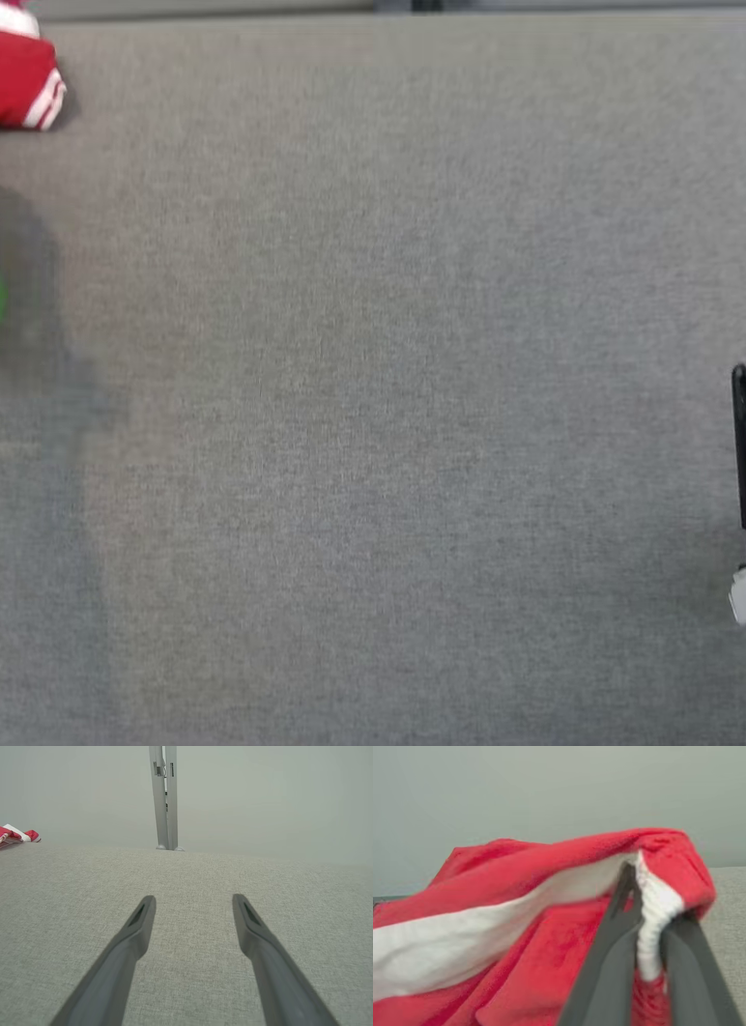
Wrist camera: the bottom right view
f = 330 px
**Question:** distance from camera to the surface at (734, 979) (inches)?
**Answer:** 8.5in

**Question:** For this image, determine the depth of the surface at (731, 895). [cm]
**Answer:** 27.4cm

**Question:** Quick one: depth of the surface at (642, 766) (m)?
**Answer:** 0.517m

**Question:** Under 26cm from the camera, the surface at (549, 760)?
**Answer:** No

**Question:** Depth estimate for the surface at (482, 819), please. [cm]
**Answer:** 68.2cm

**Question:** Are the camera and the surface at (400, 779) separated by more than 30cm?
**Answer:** Yes

